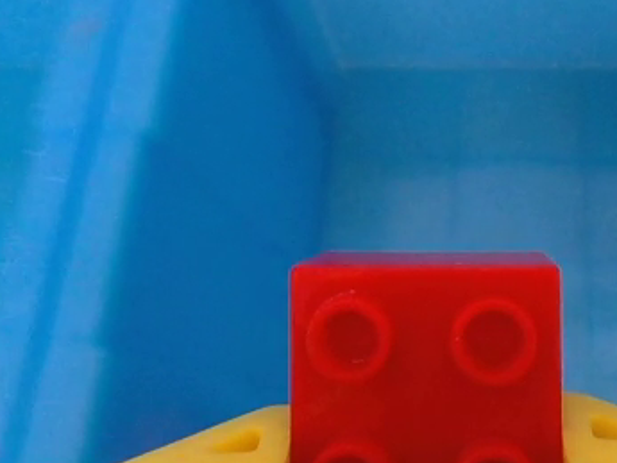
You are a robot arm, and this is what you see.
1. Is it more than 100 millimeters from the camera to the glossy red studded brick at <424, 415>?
No
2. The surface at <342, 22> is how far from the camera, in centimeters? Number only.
21.3
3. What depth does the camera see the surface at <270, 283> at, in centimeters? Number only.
18.6
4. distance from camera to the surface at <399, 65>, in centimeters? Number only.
23.3
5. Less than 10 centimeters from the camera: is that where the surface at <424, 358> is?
Yes
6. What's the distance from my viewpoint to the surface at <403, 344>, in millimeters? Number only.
74
